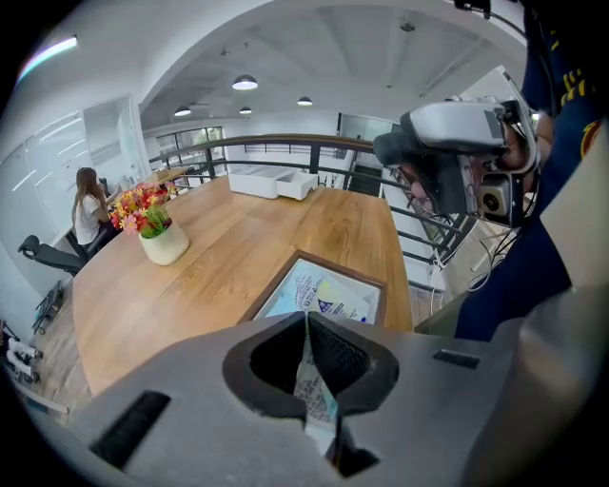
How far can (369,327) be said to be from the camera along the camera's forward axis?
0.075m

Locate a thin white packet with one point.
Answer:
[311,386]

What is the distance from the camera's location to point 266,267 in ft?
0.940

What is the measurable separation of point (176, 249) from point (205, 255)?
0.075 metres

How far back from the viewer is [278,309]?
5.51 inches

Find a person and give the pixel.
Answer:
(88, 205)

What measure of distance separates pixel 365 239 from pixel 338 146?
2.552 ft

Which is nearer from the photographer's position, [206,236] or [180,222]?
[206,236]

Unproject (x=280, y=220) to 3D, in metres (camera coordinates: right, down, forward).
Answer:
(-0.072, -0.067, 0.424)

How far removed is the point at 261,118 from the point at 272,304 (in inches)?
285.96

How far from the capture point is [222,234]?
0.361m

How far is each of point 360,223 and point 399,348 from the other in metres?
0.420

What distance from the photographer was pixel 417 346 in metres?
0.046

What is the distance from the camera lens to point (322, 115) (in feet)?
15.064

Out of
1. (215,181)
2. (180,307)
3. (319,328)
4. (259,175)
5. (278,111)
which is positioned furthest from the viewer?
(278,111)

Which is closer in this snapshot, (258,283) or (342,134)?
(258,283)

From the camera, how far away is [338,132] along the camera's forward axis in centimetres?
495.0

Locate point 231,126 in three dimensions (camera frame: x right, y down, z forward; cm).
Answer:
(-313.1, -499.6, 480.0)

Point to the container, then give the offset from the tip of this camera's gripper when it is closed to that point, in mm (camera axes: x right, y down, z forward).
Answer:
[277,284], offset (-39, -5, 49)

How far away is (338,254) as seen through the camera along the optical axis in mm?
323
